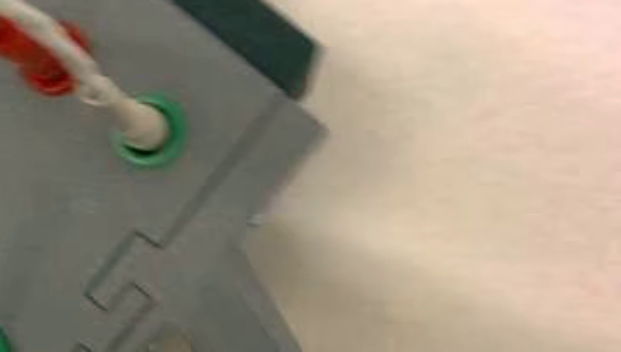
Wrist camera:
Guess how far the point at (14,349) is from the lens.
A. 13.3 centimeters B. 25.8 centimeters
A
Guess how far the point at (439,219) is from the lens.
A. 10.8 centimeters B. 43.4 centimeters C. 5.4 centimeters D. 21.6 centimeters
D
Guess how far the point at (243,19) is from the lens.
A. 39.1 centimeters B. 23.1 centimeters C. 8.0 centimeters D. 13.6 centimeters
D
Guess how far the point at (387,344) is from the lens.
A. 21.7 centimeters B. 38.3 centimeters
A
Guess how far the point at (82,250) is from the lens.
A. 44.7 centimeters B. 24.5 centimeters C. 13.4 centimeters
C
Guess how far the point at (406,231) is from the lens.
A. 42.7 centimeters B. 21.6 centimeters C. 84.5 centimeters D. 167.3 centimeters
B
